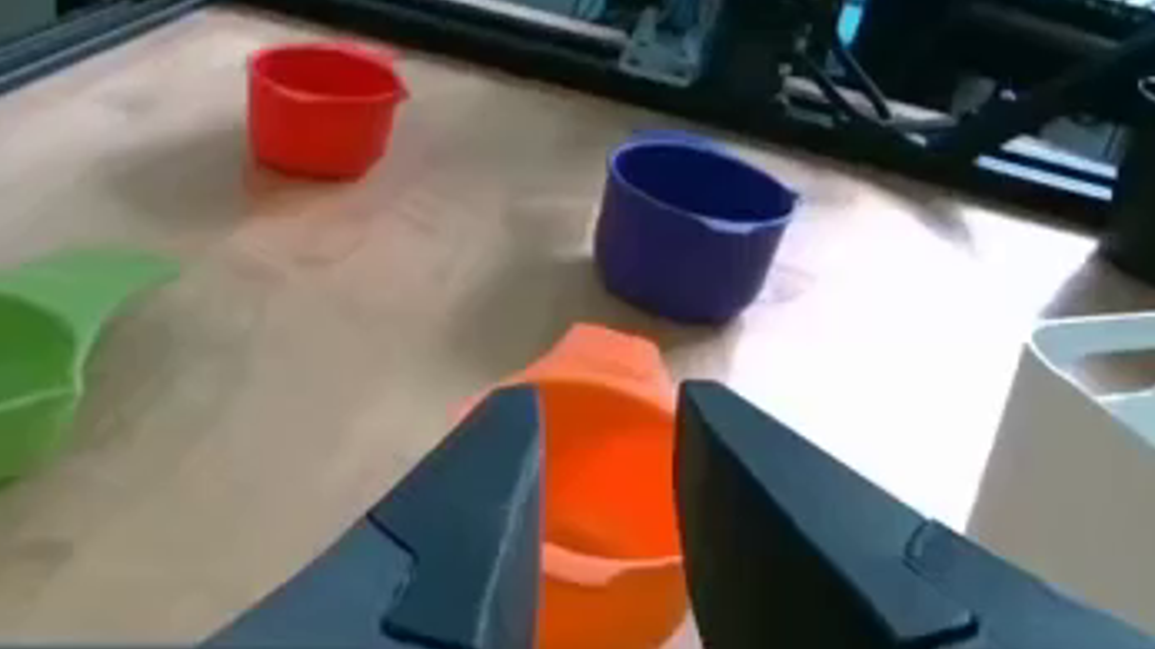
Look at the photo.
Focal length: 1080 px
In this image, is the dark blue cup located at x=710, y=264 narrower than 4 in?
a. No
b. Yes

b

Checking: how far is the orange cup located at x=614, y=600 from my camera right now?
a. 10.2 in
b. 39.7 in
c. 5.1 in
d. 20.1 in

a

